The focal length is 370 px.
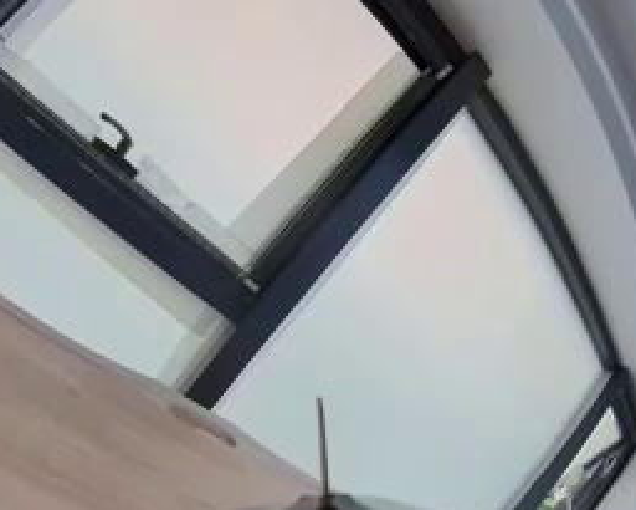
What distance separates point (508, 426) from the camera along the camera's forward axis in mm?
1285

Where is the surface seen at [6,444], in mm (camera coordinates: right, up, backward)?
(-223, -125, -197)

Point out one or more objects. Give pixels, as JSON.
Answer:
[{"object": "spoon", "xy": [324, 446]}]

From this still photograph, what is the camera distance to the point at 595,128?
80.7 centimetres

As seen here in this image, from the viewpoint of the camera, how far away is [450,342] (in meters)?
1.112

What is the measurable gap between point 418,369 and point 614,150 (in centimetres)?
82.2

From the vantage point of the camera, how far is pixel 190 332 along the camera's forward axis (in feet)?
2.648

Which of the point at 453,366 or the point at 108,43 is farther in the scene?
the point at 453,366

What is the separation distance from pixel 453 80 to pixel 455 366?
84.2cm

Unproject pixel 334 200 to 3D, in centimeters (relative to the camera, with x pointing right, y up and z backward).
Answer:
(3.6, 12.3, -84.0)

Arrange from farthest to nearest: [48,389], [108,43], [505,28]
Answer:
[505,28]
[108,43]
[48,389]

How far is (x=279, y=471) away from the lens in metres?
0.502

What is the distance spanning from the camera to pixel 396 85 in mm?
934

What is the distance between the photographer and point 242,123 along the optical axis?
816mm

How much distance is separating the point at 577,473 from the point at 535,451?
2.963 feet

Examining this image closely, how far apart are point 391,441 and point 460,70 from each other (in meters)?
1.082

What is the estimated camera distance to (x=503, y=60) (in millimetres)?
876

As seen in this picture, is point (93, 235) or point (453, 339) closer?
point (93, 235)
